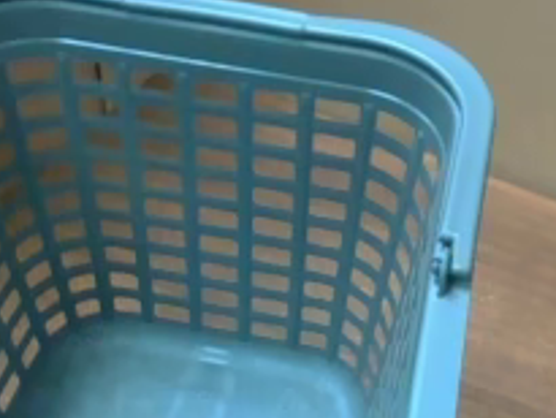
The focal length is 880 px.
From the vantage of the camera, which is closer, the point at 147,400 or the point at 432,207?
the point at 432,207

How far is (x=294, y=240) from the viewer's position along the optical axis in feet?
1.846

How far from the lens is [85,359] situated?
2.052ft

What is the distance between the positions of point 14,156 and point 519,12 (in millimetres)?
420

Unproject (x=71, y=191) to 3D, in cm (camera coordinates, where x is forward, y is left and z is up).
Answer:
(57.8, 12.9, 0.9)

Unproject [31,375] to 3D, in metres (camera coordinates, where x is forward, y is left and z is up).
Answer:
(0.604, 0.166, -0.114)

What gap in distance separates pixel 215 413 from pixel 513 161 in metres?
0.391

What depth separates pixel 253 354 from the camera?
2.047ft

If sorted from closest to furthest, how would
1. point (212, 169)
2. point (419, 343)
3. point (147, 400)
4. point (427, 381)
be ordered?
point (427, 381) → point (419, 343) → point (212, 169) → point (147, 400)

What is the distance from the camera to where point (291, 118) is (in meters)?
0.508

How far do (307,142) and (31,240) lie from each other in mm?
196

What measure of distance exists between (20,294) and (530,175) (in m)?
0.472

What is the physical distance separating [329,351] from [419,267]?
0.210m

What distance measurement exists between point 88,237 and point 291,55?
0.204 meters

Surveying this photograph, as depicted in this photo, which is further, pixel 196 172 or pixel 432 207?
pixel 196 172

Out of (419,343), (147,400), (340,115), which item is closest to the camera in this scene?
(419,343)

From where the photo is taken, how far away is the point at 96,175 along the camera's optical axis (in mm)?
574

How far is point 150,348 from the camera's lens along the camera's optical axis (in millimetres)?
633

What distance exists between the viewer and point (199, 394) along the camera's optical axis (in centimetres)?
60.6

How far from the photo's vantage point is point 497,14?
74.2 cm

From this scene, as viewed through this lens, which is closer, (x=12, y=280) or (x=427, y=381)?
(x=427, y=381)

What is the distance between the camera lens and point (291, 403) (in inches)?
23.60

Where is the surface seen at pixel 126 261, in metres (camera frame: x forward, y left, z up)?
(0.615, 0.103, -0.038)
